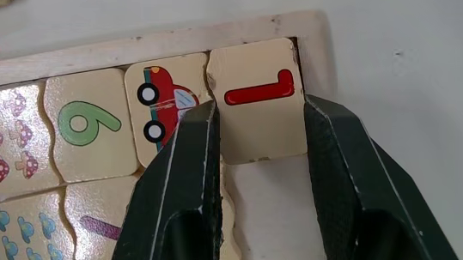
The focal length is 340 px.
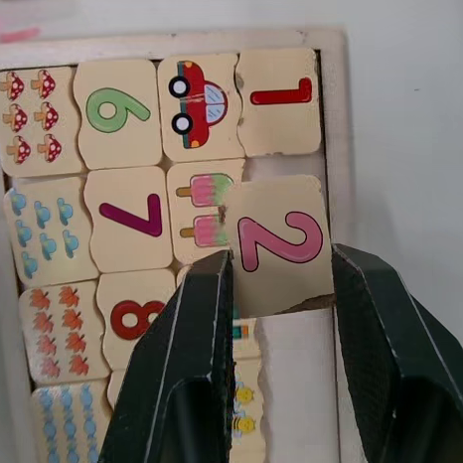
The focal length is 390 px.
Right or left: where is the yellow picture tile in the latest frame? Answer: left
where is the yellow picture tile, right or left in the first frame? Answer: left
